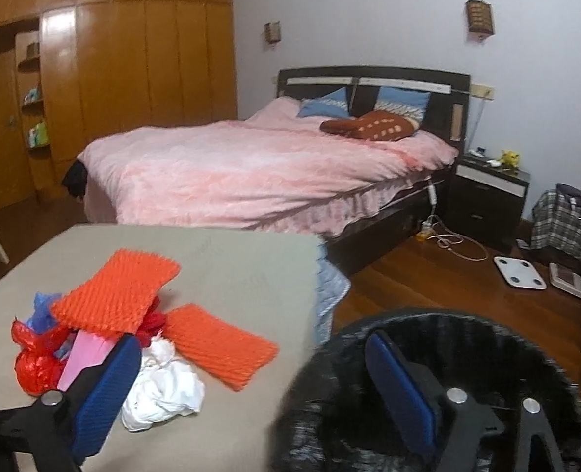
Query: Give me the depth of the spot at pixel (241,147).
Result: around 1.29 meters
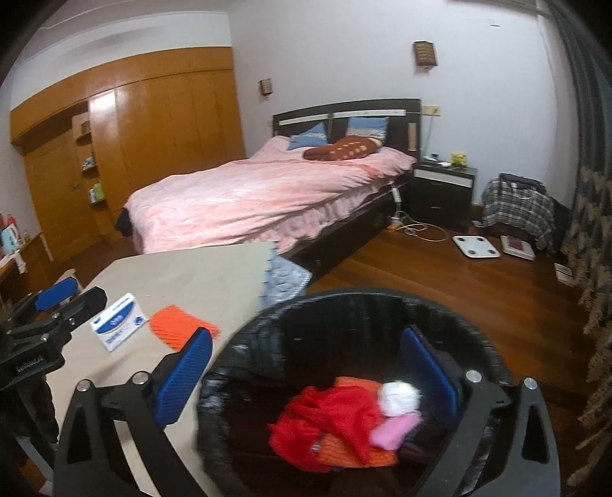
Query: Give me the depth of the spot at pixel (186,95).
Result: around 2.47 meters
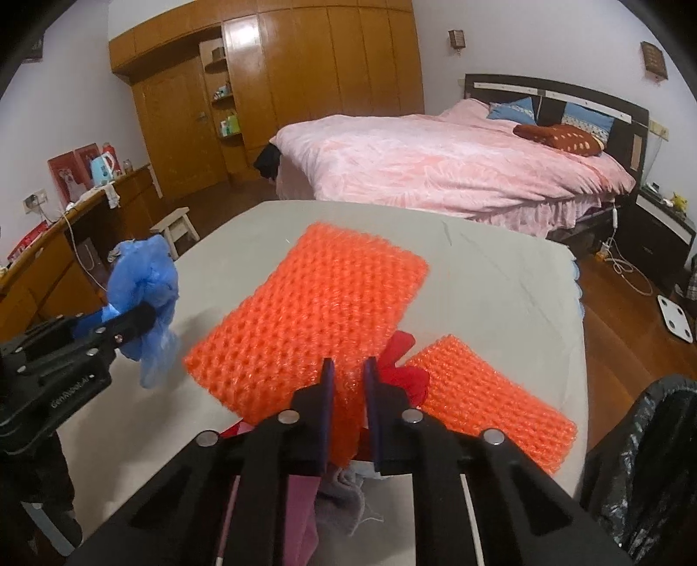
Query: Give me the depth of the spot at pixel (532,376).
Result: around 0.17 meters
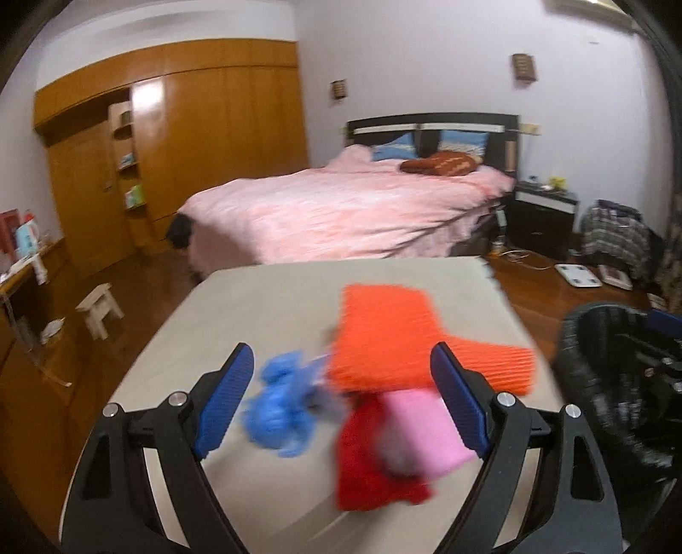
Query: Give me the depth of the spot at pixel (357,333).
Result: around 0.23 meters
